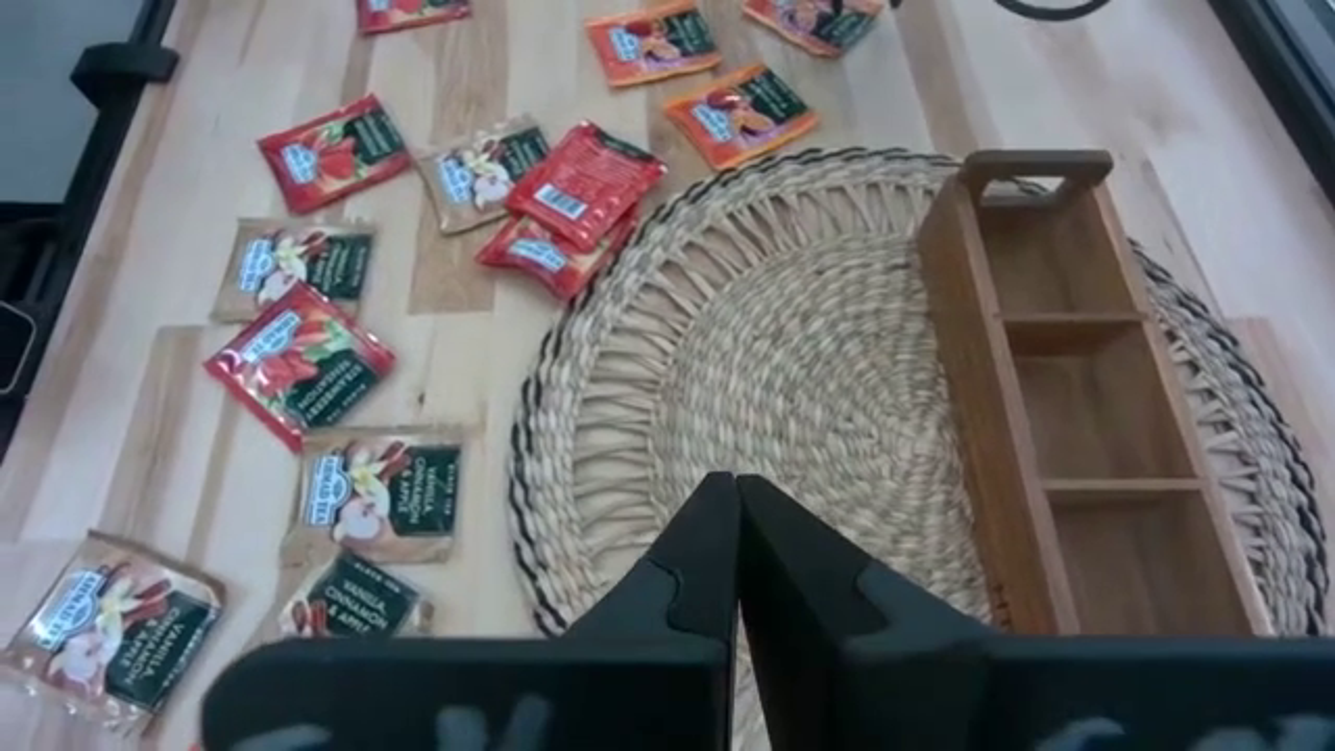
Operator: If an object sitting exactly at the photo's centre swapped places with the wooden tray located at (1110, 549), which way would that object move, left or right?
Robot: Right
Operator: Gust hitting the red tea sachet located at (341, 153) on its centre-facing side: would it move right or left in the photo?
Robot: Left
Operator: Drag the red tea sachet located at (341, 153) horizontally toward the nearest side edge of the frame. Which of its sides is at the front, right or left?
Robot: Left
Operator: With x growing to the right, is centre_x minus the wooden tray located at (1110, 549)'s x less than zero?
Robot: Yes
